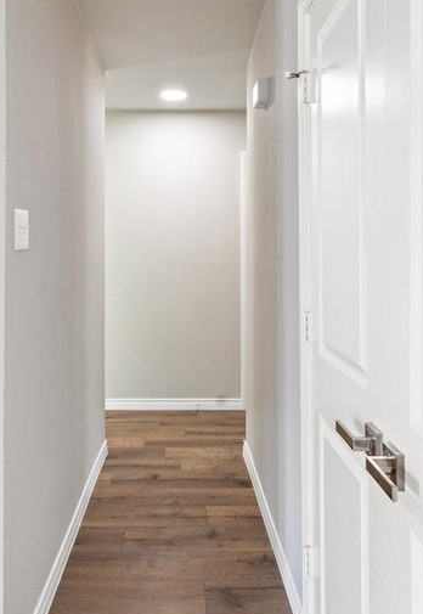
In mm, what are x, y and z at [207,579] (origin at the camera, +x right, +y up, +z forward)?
(-22, -1034, 2355)

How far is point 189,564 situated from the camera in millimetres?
2457

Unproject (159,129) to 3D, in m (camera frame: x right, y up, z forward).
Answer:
(-0.42, 1.45, 4.71)

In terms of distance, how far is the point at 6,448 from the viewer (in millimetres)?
1638

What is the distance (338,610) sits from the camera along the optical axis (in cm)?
156

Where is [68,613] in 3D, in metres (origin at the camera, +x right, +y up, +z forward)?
(-0.50, -1.06, 2.12)

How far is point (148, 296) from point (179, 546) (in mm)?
2478

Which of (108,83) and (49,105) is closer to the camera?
(49,105)

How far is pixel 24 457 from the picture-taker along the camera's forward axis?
1832 mm

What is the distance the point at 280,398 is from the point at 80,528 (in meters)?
1.13

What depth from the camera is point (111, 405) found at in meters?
4.83

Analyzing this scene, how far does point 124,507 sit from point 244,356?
1.94 metres

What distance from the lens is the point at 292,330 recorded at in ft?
7.01

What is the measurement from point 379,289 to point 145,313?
374cm

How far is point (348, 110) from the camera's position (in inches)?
53.7

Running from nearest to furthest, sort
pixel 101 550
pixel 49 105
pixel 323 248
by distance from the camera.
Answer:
pixel 323 248 → pixel 49 105 → pixel 101 550

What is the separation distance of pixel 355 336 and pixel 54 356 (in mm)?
1257

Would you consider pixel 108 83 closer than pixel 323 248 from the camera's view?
No

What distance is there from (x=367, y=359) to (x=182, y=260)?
3.60m

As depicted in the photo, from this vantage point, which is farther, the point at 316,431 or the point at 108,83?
the point at 108,83

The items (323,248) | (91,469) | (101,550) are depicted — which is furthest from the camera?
(91,469)

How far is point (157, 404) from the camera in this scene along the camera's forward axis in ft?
15.9

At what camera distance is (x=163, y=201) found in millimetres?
4761
